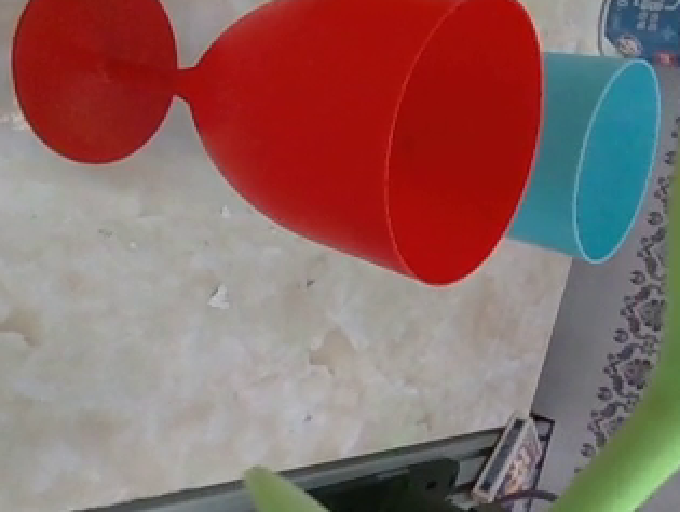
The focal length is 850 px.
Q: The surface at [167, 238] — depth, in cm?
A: 38.0 cm
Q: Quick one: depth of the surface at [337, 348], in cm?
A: 51.0 cm
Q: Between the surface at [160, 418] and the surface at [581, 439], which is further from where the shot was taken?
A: The surface at [581, 439]
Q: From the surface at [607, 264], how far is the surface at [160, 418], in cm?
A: 56.4 cm
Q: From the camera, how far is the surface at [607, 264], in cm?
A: 83.9 cm
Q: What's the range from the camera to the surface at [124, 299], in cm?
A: 36.9 cm
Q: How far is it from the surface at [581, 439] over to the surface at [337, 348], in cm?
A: 42.9 cm
